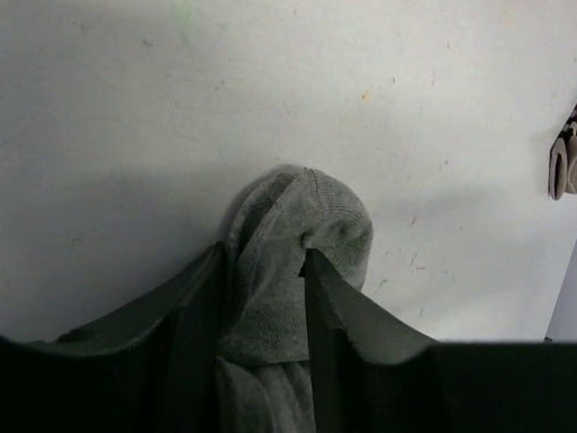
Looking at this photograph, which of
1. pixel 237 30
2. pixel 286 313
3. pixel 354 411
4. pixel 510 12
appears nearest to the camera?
pixel 354 411

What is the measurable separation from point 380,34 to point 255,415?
0.503ft

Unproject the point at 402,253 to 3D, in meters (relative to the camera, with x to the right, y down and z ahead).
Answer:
(0.065, 0.021, 0.252)

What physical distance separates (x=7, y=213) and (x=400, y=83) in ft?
0.545

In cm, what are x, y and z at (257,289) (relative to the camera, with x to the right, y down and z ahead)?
(-1.1, 2.5, 15.3)

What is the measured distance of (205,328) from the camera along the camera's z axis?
123mm

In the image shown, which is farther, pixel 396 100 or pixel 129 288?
pixel 396 100

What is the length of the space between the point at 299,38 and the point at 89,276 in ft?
0.335

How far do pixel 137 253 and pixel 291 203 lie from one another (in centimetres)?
5.2

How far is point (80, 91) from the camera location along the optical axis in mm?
106

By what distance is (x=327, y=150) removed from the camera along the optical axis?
0.179 m

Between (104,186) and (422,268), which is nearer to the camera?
(104,186)

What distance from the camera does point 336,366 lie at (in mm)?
70

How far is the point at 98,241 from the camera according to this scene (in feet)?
0.395

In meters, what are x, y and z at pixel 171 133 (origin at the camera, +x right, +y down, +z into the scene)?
(-0.034, -0.024, 0.127)

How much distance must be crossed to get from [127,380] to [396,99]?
176 millimetres

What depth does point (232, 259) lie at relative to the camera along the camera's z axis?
0.498 feet

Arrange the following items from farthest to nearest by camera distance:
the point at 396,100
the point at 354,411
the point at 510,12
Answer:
1. the point at 510,12
2. the point at 396,100
3. the point at 354,411

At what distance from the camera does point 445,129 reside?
0.247m

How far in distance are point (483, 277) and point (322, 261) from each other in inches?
11.26

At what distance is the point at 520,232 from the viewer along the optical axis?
40.8 cm

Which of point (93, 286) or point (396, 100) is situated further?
point (396, 100)

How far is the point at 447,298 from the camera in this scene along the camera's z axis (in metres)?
0.324
